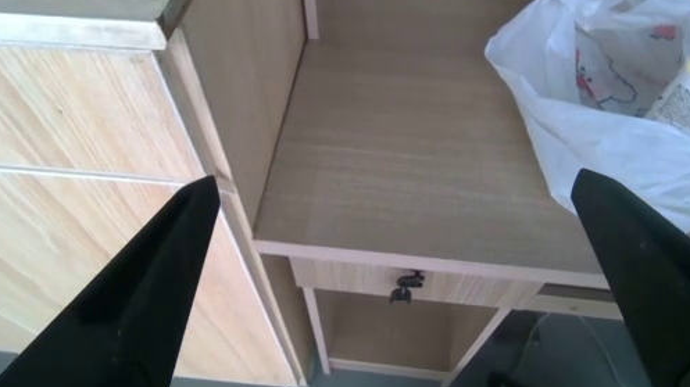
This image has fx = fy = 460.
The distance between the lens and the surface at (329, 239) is 0.462 m.
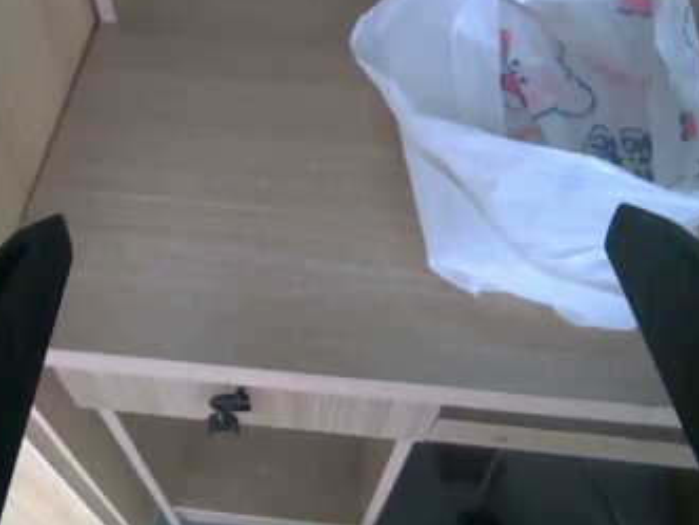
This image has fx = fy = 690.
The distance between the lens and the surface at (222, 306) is 0.461 m.
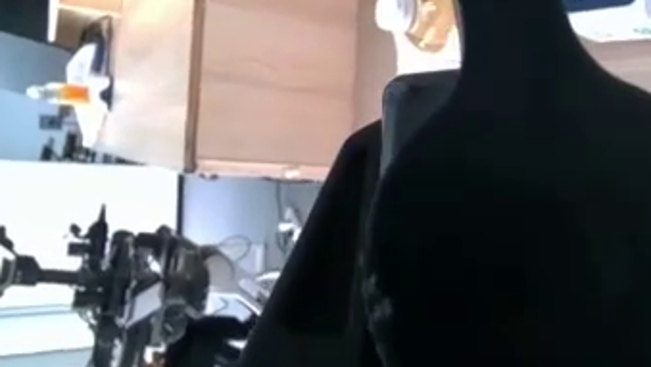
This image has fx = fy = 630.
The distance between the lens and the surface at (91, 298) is 1.922 m.
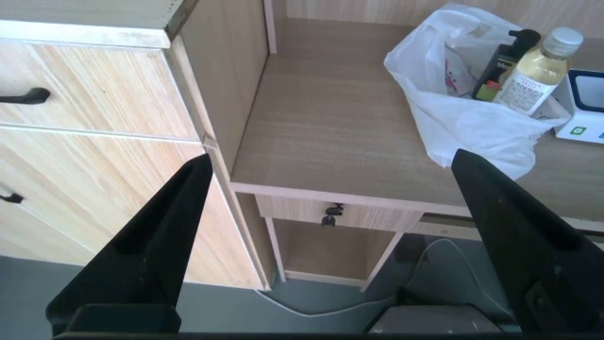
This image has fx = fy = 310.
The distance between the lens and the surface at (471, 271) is 1.089 m.
